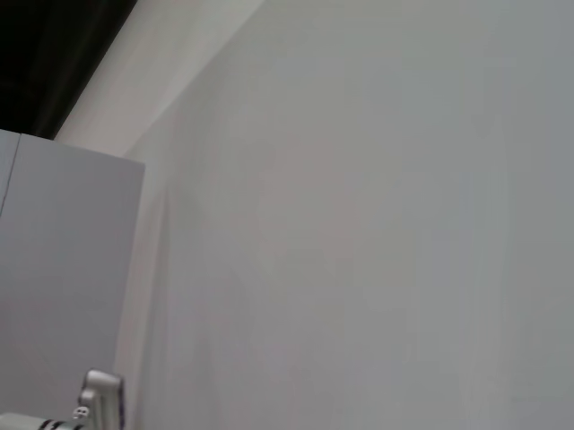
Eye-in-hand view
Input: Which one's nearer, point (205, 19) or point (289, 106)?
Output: Point (289, 106)
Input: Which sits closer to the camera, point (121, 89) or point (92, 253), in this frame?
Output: Point (92, 253)
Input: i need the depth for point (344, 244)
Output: Around 0.89 m
